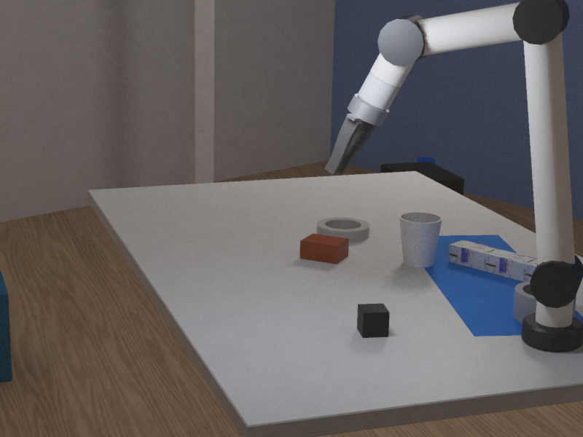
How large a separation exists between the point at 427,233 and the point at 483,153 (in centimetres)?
375.3

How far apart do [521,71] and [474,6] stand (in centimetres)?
42.2

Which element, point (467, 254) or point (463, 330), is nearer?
point (463, 330)

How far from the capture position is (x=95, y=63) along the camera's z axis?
5388 millimetres

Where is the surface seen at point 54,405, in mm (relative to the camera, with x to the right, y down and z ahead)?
(-693, 546, 3336)

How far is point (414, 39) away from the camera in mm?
1759

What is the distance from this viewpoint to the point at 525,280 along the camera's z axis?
83.14 inches

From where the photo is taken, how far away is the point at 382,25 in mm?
6172

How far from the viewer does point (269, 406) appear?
156.6cm

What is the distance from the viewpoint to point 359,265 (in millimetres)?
2192

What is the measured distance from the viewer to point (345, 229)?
2.425m

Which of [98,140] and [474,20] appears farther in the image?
[98,140]

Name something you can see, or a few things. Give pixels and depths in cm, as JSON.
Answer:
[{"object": "cube", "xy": [373, 320], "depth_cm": 181.8}]

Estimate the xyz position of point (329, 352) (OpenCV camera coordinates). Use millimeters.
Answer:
(59, 206, 1763)

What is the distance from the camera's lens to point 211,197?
8.791ft

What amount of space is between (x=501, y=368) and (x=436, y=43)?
50.6cm

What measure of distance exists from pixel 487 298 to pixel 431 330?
0.199 m

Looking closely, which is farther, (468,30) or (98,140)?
(98,140)
